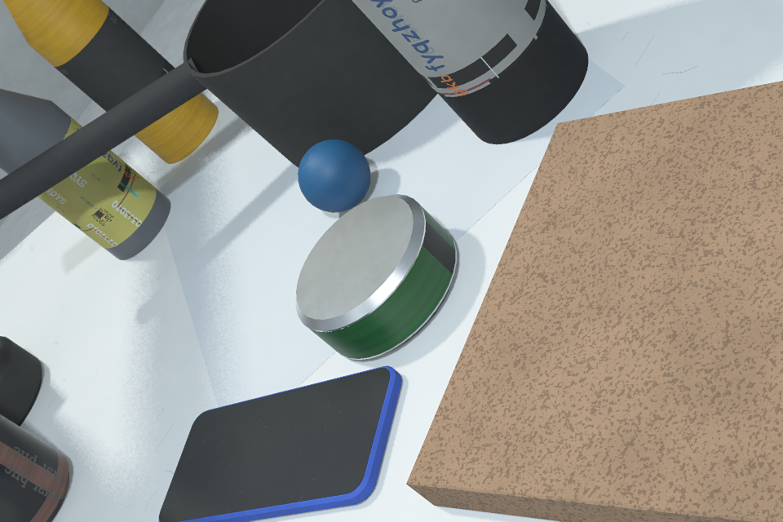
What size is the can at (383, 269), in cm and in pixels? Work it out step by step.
Actual size: about 8.2 cm
Edges: (318, 335), (434, 219)
Size in pixels = sqrt((434 - 318)^2 + (335 - 219)^2) = 164 px
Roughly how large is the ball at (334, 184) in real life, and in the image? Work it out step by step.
Actual size: about 4.2 cm
Edges: (334, 139), (334, 212)
Size in pixels = 212 - 139 = 73 px
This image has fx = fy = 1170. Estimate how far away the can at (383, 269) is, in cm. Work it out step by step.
Depth = focal length * actual size / size in pixels = 1170 * 8.2 / 164 = 58.5 cm
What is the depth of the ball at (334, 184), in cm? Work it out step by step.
Depth = focal length * actual size / size in pixels = 1170 * 4.2 / 73 = 67.3 cm
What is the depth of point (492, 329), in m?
0.511
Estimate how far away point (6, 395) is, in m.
0.797
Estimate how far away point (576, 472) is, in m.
0.431
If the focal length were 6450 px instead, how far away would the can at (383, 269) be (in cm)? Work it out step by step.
Depth = focal length * actual size / size in pixels = 6450 * 8.2 / 164 = 322.5 cm
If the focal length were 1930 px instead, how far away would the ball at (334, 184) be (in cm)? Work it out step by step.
Depth = focal length * actual size / size in pixels = 1930 * 4.2 / 73 = 111.0 cm
